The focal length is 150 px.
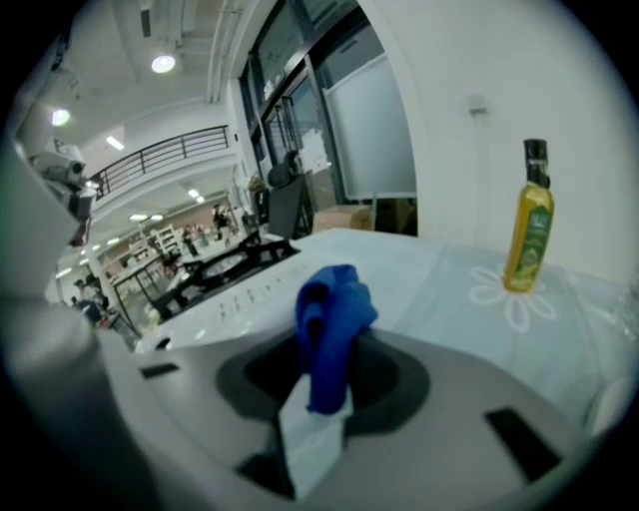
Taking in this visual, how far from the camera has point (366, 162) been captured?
4.228ft

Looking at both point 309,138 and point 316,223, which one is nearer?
point 316,223

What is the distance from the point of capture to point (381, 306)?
0.187 metres

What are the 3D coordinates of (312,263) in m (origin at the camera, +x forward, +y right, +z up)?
(0.172, -0.013, -0.015)

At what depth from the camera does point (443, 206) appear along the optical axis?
666 mm

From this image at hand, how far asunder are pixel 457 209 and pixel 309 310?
2.985 feet

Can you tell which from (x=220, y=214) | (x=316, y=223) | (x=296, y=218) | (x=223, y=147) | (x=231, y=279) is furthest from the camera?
(x=220, y=214)

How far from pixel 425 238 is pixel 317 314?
37.88 inches

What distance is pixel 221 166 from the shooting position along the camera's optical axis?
137.02 inches

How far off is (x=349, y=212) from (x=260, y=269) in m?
1.047

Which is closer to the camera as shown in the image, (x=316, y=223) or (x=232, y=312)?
(x=232, y=312)

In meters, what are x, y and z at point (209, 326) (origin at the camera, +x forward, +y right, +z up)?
(0.102, -0.097, -0.065)

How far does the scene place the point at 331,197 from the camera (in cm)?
181.7

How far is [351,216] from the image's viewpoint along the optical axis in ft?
3.543

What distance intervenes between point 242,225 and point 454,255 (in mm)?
4878

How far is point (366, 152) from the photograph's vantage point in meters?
1.239

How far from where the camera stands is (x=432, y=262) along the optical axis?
24.8 centimetres

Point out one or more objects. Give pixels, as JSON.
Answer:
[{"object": "blue cloth", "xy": [326, 320]}]
